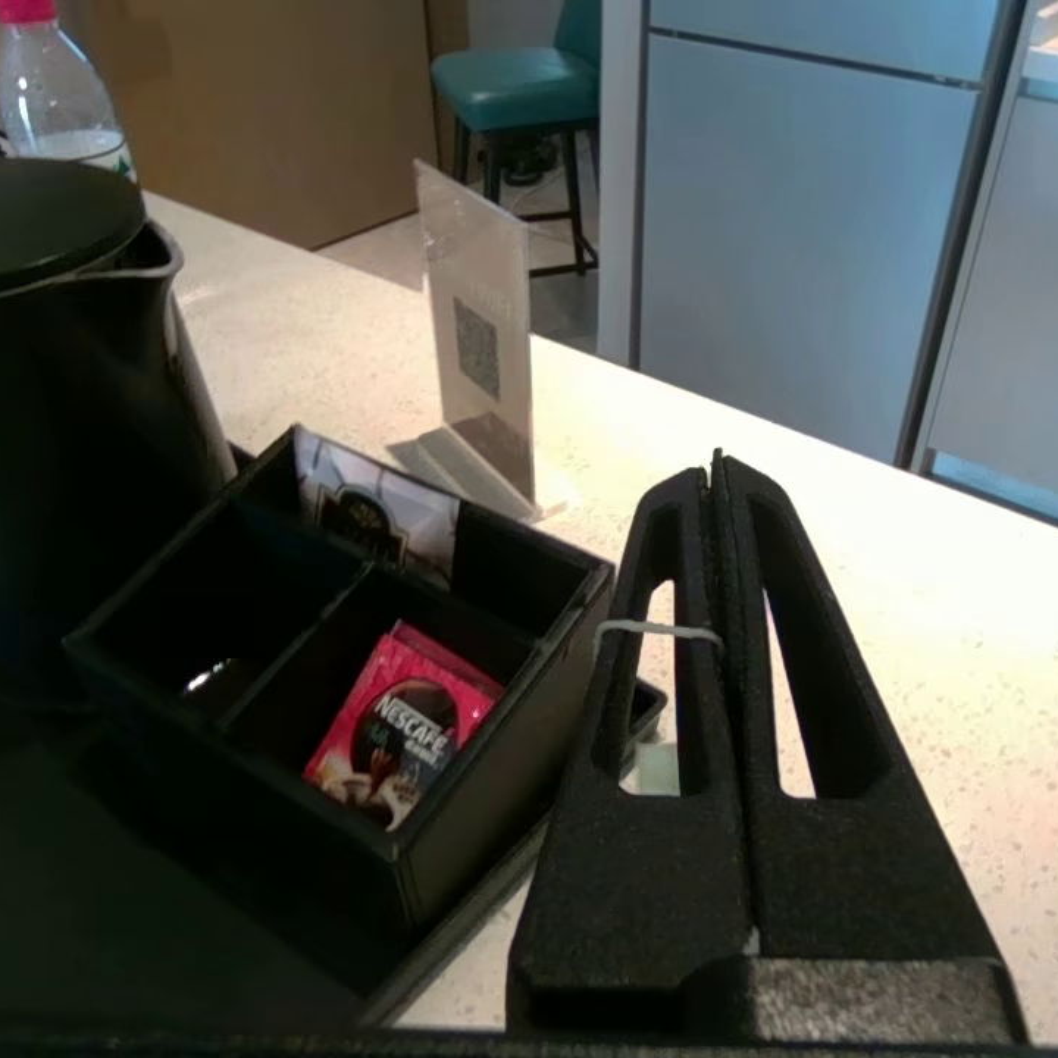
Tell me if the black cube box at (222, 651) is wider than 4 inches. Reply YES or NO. YES
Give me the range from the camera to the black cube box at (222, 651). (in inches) 15.6 inches
